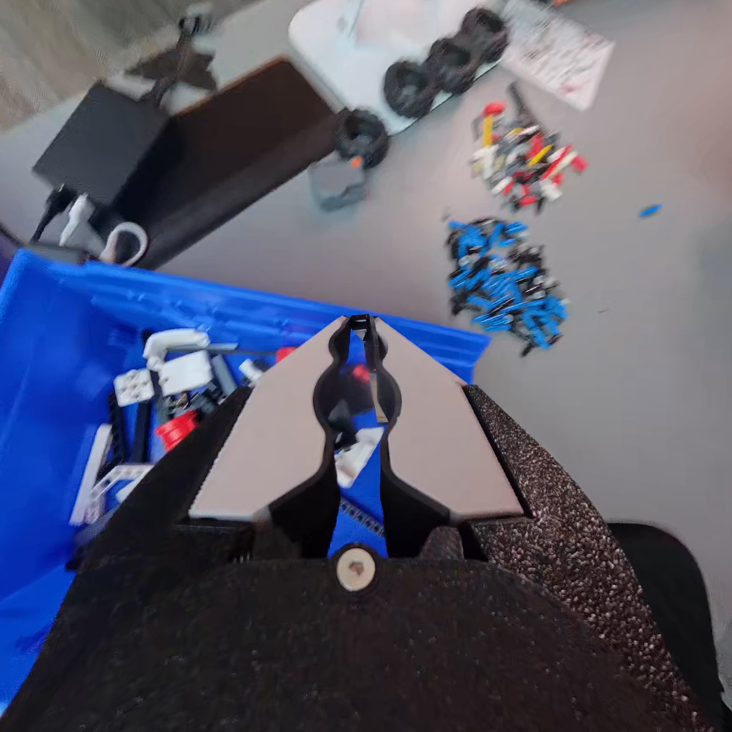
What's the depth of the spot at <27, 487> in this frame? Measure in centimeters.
21.1

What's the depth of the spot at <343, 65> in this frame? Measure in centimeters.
33.5

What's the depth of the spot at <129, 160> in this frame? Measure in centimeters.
27.4

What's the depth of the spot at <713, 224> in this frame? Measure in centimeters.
36.8

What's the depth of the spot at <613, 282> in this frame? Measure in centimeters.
34.4

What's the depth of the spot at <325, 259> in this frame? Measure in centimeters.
31.1

